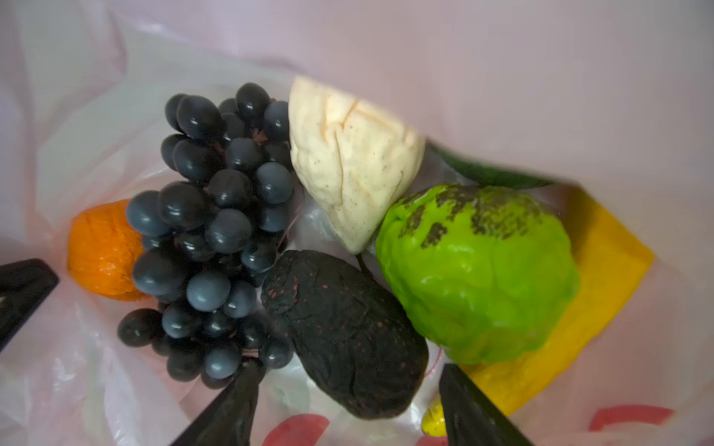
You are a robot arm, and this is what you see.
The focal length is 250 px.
Which one's nearer, the spot at (260,355) or the spot at (322,136)?
Answer: Closer: the spot at (322,136)
Which one's nearer, the spot at (131,41) or the spot at (481,268)?
Answer: Closer: the spot at (481,268)
Which one's nearer, the spot at (458,417) or the spot at (382,306)?
Answer: Closer: the spot at (458,417)
Check: the spot at (136,276) nearer than 25cm to camera?
Answer: yes
Estimate how far the spot at (481,268) lies from the spot at (322,136) in the physical scene. Report lengths in centimeters.
Answer: 7.2cm
Checking: how far is the spot at (260,355) from the spot at (458,417), in centimeters?
Answer: The distance is about 10.8cm.
